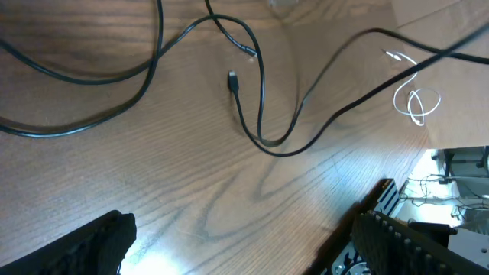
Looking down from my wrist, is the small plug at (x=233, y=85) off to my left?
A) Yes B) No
A) Yes
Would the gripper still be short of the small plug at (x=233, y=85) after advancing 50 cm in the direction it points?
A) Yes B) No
B) No
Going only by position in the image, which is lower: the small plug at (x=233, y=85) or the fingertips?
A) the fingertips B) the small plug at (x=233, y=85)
A) the fingertips
